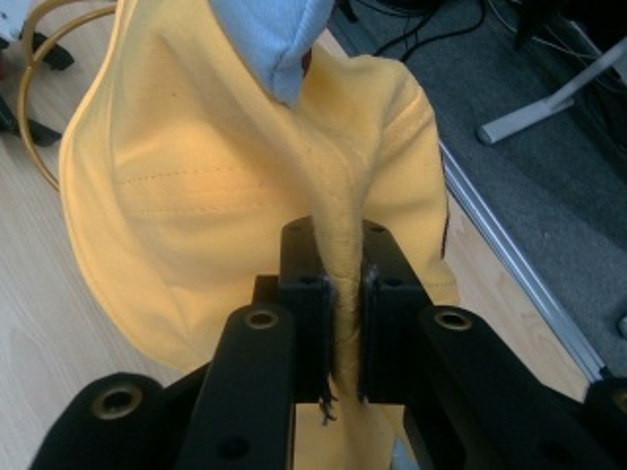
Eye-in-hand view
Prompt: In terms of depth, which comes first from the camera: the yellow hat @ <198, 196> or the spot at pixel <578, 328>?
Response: the yellow hat @ <198, 196>

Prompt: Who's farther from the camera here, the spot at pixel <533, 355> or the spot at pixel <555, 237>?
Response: the spot at pixel <555, 237>

